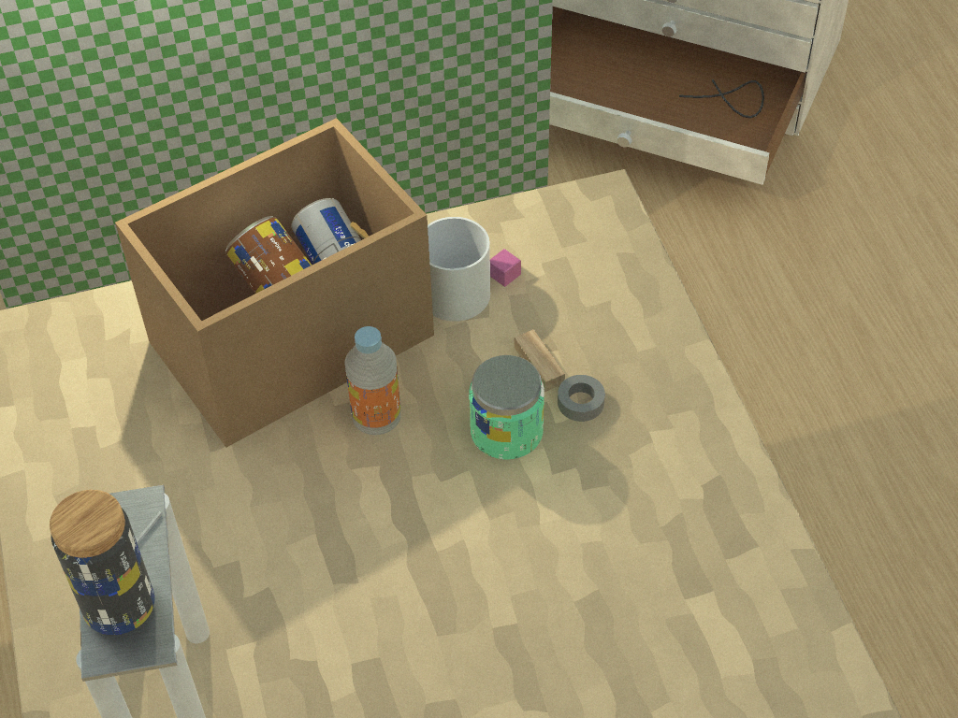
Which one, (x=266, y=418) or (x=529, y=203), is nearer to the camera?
(x=266, y=418)

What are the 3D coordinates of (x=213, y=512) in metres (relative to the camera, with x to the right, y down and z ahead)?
(-0.308, 0.179, 1.838)

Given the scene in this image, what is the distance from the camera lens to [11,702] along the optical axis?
2368 mm

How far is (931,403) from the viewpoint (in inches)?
105.76

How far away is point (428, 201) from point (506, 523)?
3.048 ft

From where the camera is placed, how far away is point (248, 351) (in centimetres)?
179.9

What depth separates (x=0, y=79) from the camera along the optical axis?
2.193m

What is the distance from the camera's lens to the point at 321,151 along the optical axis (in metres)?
1.938

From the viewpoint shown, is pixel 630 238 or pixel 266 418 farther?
pixel 630 238

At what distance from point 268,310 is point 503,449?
0.321 metres

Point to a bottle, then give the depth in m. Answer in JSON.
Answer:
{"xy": [372, 383], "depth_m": 1.824}

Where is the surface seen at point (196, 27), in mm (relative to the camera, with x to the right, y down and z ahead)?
(-396, -466, 2222)

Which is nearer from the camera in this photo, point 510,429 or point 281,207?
point 510,429

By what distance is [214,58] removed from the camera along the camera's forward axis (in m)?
2.272

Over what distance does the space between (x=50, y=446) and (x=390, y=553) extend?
0.442 m

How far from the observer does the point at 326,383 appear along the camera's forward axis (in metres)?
1.931

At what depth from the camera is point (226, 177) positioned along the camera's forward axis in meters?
1.870

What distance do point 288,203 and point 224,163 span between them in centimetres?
50.3
